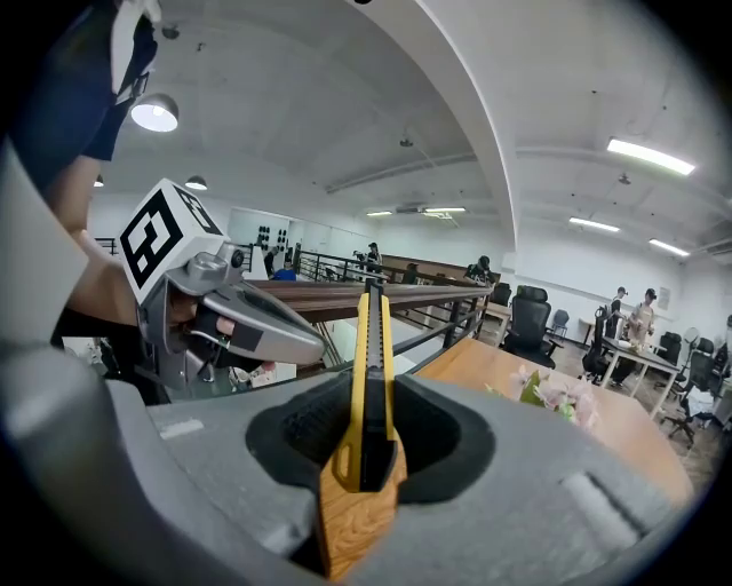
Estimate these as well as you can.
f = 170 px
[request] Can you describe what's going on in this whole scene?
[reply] This is a fisheye view of a large, bright indoor space with white walls, a dark railing and several people in the background. In the foreground, a yellow and black utility knife is held in a grey gripper, and another gripper with a black-and-white marker cube is held by a person on the left. On the right are a wooden table with pink flowers, some office chairs and people standing near a white table.
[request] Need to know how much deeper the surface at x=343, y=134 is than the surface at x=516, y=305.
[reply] approximately 98.0 cm
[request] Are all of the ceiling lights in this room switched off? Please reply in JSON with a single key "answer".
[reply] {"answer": "no"}
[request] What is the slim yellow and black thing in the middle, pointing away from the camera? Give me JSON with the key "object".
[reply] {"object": "utility knife"}
